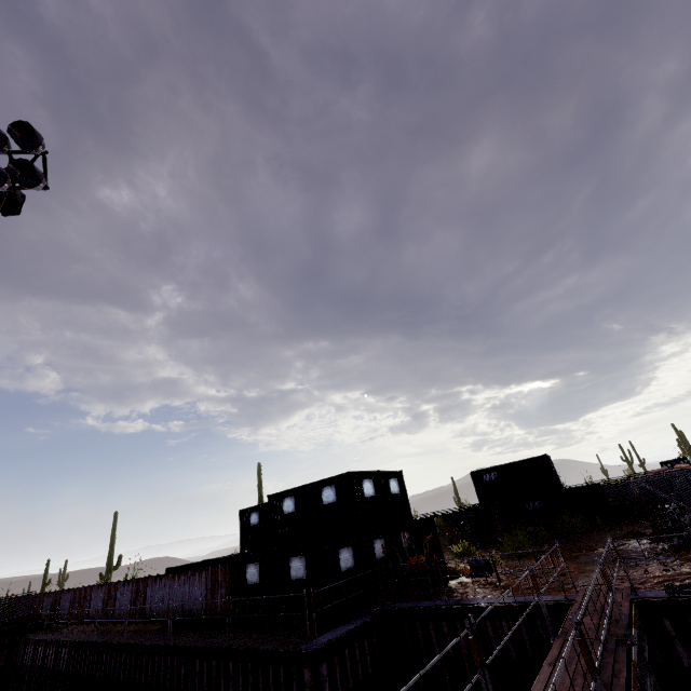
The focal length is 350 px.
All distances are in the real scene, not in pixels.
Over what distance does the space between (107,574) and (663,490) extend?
5506cm

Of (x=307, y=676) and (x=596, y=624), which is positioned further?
(x=307, y=676)

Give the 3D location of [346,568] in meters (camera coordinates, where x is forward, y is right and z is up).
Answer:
(13.84, 0.02, -8.93)

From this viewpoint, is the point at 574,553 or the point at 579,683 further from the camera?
the point at 574,553

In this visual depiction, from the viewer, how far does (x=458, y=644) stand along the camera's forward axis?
440 inches

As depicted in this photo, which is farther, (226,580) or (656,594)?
(226,580)

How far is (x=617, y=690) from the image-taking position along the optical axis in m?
5.35

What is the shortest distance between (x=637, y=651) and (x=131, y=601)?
82.2 feet

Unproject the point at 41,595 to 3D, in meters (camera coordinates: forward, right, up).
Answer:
(29.72, -26.14, -21.50)

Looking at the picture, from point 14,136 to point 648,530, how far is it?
29942mm

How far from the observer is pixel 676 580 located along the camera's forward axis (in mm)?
9695

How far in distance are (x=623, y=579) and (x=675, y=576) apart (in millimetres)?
1373

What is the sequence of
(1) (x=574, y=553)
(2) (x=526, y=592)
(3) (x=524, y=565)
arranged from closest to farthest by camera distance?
(2) (x=526, y=592)
(3) (x=524, y=565)
(1) (x=574, y=553)

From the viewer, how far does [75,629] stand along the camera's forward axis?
22.7 meters

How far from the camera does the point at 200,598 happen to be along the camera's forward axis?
16969 mm

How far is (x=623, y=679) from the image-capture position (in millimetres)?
5598

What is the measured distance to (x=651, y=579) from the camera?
33.4 ft

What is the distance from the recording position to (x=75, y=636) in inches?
798

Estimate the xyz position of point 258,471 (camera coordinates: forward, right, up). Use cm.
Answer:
(3378, -850, -1230)

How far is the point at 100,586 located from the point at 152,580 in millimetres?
7222

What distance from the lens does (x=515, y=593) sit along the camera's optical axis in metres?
11.6

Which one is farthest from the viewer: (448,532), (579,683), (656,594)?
(448,532)

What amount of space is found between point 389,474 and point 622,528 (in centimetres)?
1503
